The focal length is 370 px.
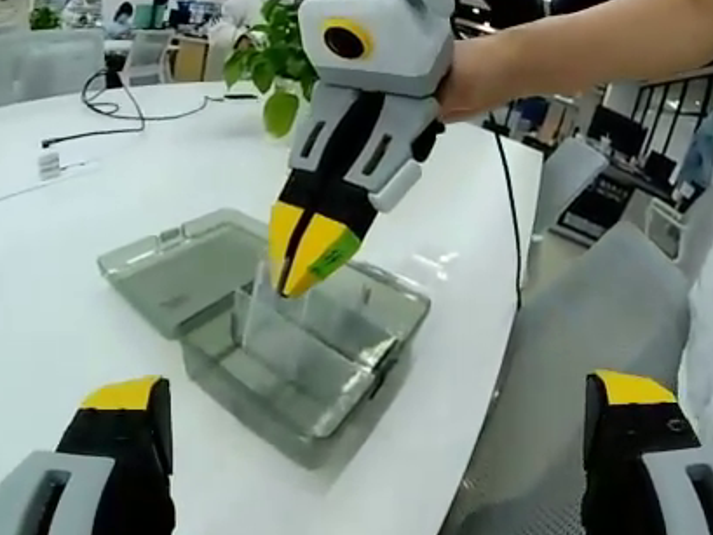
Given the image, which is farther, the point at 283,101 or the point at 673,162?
the point at 673,162

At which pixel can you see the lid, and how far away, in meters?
(166, 265), 0.286 meters

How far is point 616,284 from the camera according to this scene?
268 mm

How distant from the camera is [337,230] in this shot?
184 millimetres

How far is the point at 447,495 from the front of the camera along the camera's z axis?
0.201 m

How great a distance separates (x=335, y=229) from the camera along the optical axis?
0.606ft

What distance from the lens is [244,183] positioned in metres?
0.510

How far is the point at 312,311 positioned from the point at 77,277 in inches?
8.91

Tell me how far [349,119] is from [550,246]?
2.704 meters

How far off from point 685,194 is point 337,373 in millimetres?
2865

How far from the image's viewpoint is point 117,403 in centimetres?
7.7

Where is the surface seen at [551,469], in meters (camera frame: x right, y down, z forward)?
(0.123, 0.137, 0.189)

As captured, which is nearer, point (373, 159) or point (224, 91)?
point (373, 159)

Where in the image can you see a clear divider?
(265, 312)

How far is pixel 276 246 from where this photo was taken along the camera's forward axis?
0.197 m

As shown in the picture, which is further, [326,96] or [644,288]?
[644,288]

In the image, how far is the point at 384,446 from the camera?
22.7 centimetres

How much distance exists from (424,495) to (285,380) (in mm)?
126

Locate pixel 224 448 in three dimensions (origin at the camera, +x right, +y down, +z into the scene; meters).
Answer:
(-0.082, 0.114, 0.198)
